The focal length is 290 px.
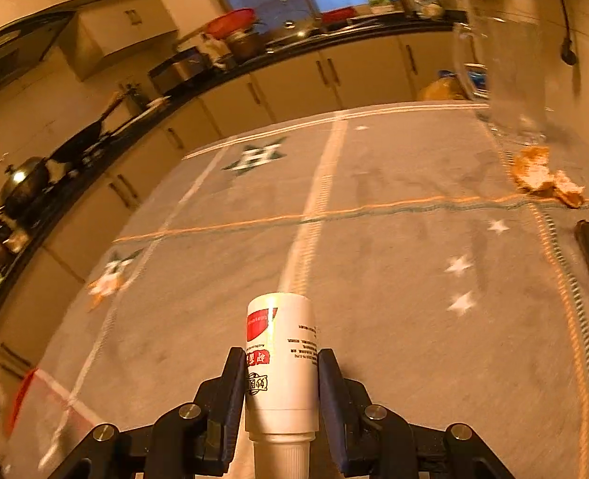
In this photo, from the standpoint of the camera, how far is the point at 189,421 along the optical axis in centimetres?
6.6

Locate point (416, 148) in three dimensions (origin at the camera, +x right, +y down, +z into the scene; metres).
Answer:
(0.138, -0.106, 0.299)

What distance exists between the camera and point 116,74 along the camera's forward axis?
1.451 m

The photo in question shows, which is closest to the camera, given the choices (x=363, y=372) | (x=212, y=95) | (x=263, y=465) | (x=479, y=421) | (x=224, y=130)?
(x=263, y=465)

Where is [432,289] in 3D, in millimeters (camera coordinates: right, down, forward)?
(91, 30, 172)

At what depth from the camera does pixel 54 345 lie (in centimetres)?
27.1

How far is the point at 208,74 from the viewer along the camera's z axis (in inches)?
58.06

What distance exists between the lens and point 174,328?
8.83 inches

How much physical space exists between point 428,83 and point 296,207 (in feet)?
4.079

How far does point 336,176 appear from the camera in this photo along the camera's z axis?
0.306 meters

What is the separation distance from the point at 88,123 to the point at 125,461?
188.1 cm

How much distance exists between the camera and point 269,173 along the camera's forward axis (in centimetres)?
36.5

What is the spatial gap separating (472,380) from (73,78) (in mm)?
2058

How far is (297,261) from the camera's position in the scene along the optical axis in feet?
0.764

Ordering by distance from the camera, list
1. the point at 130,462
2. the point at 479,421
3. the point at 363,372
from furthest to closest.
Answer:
the point at 363,372 > the point at 479,421 > the point at 130,462

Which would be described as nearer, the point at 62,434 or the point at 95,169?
the point at 62,434

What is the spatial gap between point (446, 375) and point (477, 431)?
0.038 metres

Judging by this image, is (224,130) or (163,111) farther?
(224,130)

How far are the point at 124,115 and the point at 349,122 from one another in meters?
1.755

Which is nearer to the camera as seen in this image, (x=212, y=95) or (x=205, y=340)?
(x=205, y=340)

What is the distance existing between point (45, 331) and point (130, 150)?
80.0 centimetres

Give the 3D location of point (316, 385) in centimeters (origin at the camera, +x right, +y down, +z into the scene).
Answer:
(0.9, 5.7, 10.4)

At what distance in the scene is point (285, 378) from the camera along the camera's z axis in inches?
3.84
